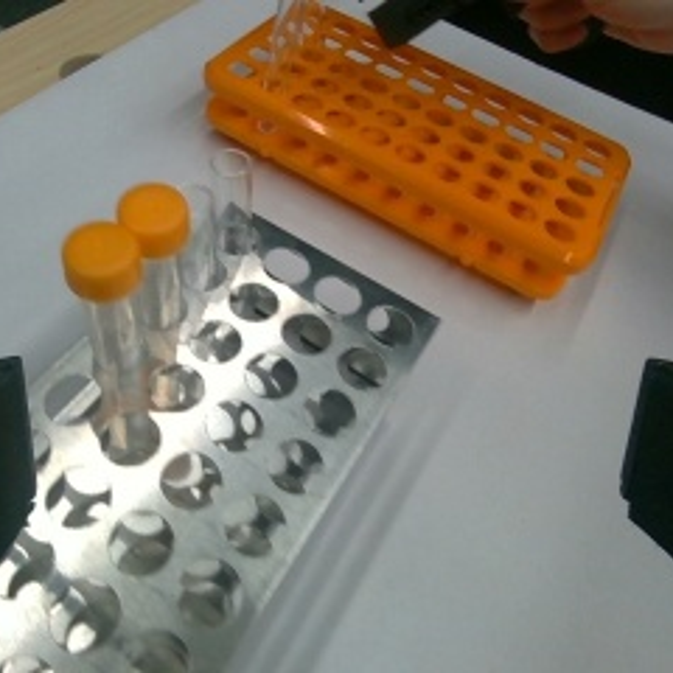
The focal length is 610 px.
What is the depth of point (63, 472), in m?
0.182
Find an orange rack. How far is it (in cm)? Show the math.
Location: (489, 175)
Endpoints: (228, 48), (604, 236)
Span in the image = √((604 − 228)² + (236 − 48)²) = 420 px
Real span ≈ 24.2 cm
Depth = focal length × real span ÷ span in the image = 610 × 24.2 ÷ 420 = 35.1 cm
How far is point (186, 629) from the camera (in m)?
0.163
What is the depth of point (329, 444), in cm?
20.1
